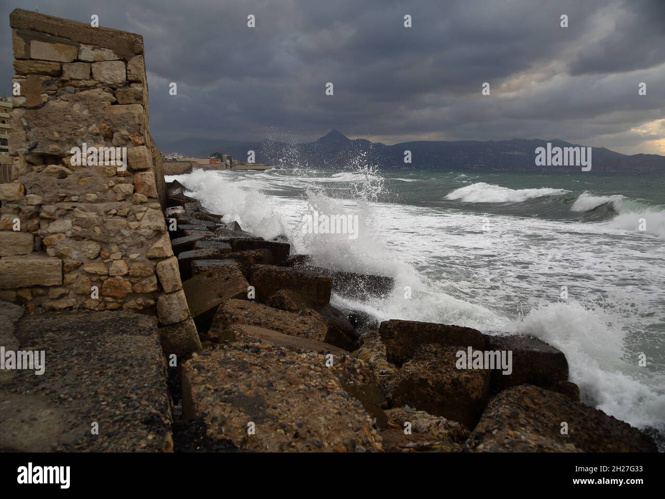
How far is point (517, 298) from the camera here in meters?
6.89

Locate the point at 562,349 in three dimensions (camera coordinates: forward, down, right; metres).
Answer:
(4.85, 1.22, 2.79)

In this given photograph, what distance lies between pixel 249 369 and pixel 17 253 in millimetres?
2382

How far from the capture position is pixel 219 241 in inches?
267

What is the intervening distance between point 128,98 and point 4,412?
2.75m

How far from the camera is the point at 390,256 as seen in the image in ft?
27.3

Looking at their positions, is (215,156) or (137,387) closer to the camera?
(137,387)

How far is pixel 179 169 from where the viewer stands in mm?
31256

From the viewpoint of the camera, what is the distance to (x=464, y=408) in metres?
3.28

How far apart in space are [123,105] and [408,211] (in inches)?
684

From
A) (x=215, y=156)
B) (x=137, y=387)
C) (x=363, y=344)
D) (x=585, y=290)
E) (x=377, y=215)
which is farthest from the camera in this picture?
(x=215, y=156)

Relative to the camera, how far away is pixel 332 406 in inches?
93.8

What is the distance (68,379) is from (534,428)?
286 centimetres

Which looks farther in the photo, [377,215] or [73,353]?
[377,215]

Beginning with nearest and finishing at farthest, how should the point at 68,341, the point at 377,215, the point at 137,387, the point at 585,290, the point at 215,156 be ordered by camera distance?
the point at 137,387
the point at 68,341
the point at 585,290
the point at 377,215
the point at 215,156

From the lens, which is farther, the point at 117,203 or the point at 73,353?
the point at 117,203

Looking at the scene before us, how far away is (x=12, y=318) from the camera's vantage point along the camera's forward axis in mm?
3110

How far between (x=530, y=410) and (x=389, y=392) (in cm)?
131

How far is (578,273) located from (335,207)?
19.0 feet

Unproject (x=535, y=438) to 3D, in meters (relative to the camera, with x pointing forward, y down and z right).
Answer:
(2.32, 1.09, 1.18)

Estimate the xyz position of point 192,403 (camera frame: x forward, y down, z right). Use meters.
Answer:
(2.39, 0.92, -0.84)

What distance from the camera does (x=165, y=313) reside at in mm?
3668

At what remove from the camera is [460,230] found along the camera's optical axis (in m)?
14.2
